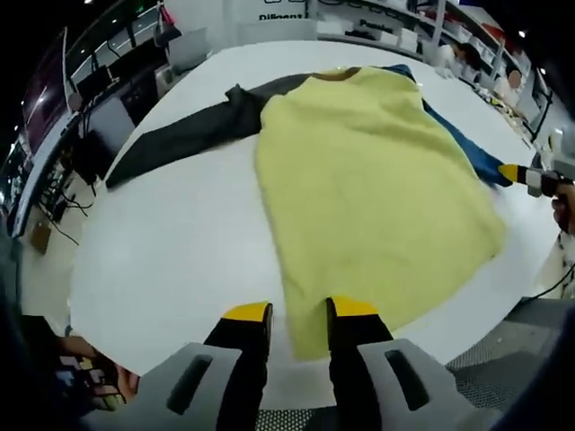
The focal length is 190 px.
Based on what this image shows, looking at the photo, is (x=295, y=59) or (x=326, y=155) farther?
(x=295, y=59)

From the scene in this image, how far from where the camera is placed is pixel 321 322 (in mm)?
114

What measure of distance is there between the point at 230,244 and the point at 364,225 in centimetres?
11.0

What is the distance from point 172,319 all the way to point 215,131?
0.710ft

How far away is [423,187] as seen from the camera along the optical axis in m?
0.17

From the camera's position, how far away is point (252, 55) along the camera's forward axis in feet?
1.58

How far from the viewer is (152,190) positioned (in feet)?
0.59

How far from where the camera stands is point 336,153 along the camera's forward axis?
18.9 cm

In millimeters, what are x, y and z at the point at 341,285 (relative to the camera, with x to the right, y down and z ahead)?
(36, 51, 127)

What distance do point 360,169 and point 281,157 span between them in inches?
3.19

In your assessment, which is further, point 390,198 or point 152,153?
point 152,153

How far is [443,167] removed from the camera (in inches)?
7.10

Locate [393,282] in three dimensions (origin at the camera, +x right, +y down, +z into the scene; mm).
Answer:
(78, 52, 125)

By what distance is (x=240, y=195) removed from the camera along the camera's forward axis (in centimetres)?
17.1

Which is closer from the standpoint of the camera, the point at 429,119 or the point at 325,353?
the point at 325,353

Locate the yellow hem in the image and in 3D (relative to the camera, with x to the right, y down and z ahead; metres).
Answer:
(310, 337), at (0.013, 0.083, 0.110)

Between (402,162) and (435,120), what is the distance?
139mm

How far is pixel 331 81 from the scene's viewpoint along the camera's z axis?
0.907 feet
